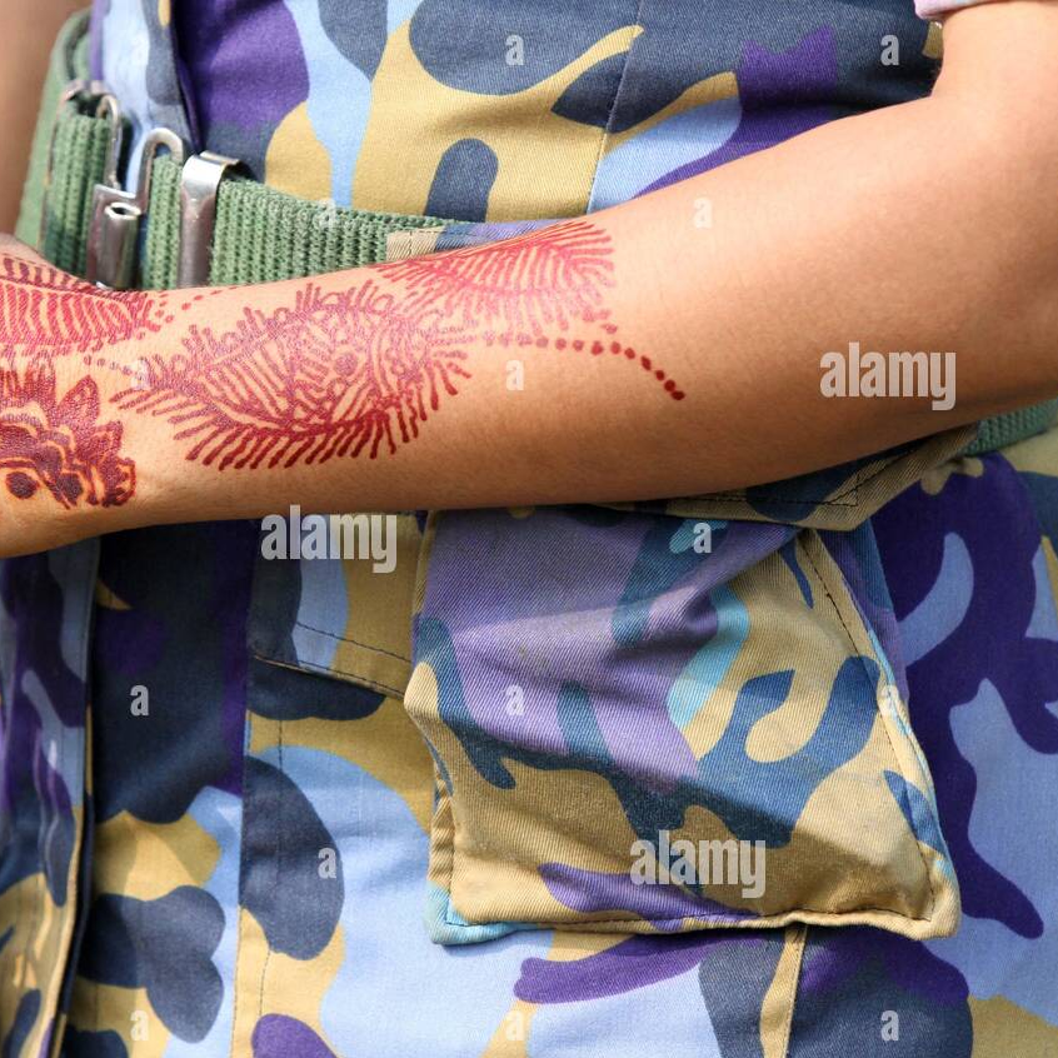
Query: Looking at this photo, what's the depth of point x=180, y=89? [millimeters] A rough figure will do. Use a full sentence.
Result: Point x=180, y=89 has a depth from the camera of 720 millimeters.
Query: Looking at this photo, what's the depth of the uniform pocket? [millimeters] A rough figure will do. Use a full sentence.
Result: The uniform pocket has a depth from the camera of 669 millimeters.
Query: Looking at this photo, what's the depth of point x=558, y=524? [millimeters] A rough figure will do. Use a full sentence.
Result: Point x=558, y=524 has a depth from the camera of 680 millimeters.
Query: Looking at this photo, what's the depth of the green webbing belt? [millimeters] A rough figure will do. Use a full sentence.
Result: The green webbing belt has a depth from the camera of 706 millimeters.
Query: Looking at this photo, what's the depth of point x=245, y=713? [millimeters] A rough figure will do. Use a full sentence.
Result: Point x=245, y=713 has a depth from the camera of 729 millimeters.
Query: Looking at this photo, what's the depth of point x=793, y=643? [millimeters] A rough figure will do. Use a full sentence.
Result: Point x=793, y=643 has a depth from the camera of 669 millimeters.
Query: Taking depth into account, what's the distance between the green webbing belt at x=246, y=223 and the uniform pocket at x=668, y=729? [millimeters] A rough figure will do. Use a full sentence.
Result: Measured point to point, the green webbing belt at x=246, y=223 and the uniform pocket at x=668, y=729 are 183 millimeters apart.
Query: How distant is point x=245, y=713 from point x=180, y=89? [millimeters] A rough figure will do. Use a full sentence.
Result: In the real scene, point x=180, y=89 and point x=245, y=713 are separated by 179 millimeters, point to point.
